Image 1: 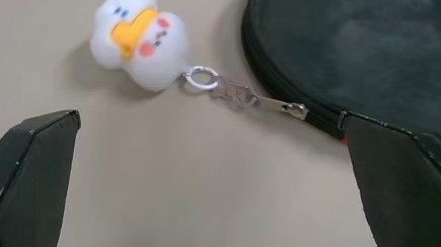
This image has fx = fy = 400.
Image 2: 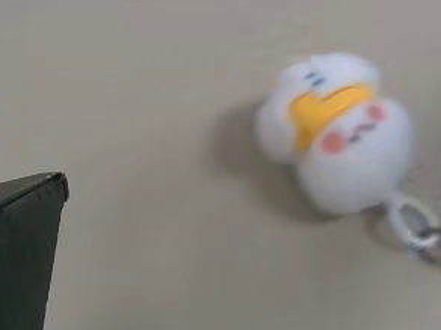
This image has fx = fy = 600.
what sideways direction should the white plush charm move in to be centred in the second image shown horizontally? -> left
